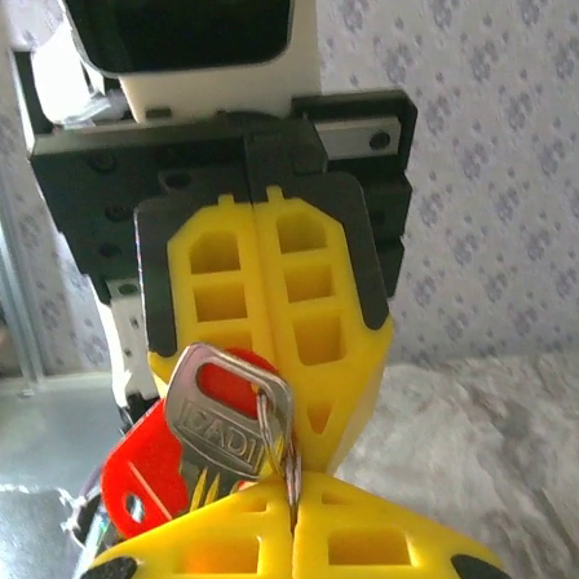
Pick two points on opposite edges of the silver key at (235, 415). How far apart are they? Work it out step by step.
Real size ≈ 2.4 cm
Edges: (172, 432), (291, 400)
Size in the image = √((291 - 172)² + (432 - 400)²) = 123 px
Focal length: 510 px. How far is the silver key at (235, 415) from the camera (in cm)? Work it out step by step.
Distance = focal length × real size / size in the image = 510 × 2.4 / 123 = 10.0 cm
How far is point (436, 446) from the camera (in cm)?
59.6
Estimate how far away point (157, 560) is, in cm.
6.4
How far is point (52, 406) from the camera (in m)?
0.71
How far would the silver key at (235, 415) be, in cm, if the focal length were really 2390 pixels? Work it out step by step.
Distance = focal length × real size / size in the image = 2390 × 2.4 / 123 = 46.6 cm
